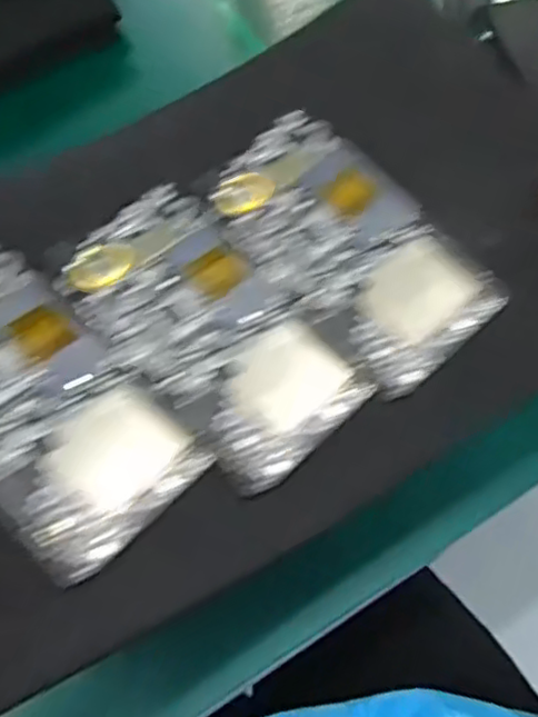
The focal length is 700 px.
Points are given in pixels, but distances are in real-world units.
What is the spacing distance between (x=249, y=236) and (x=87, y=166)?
4.70 inches

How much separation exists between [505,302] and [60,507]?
205mm

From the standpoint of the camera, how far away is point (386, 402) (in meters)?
0.313

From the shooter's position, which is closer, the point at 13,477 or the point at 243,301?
the point at 13,477

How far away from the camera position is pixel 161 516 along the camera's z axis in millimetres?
293

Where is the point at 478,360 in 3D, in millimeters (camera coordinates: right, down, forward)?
(97, -1, 313)

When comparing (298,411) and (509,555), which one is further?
(509,555)

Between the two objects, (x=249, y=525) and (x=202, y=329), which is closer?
(x=249, y=525)

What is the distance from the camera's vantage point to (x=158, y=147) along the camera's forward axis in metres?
0.411

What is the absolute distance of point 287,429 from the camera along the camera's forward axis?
0.310 m

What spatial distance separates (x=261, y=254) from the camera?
34.5 cm

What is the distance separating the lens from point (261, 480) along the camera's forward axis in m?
0.303

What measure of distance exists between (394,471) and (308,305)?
0.086 metres

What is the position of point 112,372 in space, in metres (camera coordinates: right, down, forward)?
(-0.066, 0.003, 0.318)

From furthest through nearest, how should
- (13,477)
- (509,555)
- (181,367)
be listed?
1. (509,555)
2. (181,367)
3. (13,477)

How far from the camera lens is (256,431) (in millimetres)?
310

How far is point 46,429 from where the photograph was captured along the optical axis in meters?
0.302

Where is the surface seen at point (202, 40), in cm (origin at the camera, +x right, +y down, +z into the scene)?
(-5.5, -27.0, 56.5)

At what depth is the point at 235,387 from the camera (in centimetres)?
31.8

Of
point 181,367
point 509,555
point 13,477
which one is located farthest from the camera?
point 509,555

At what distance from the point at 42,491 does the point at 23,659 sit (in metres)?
0.056

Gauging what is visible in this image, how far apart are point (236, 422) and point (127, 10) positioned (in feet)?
1.331

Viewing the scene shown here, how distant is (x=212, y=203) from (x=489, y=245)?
14.3 cm
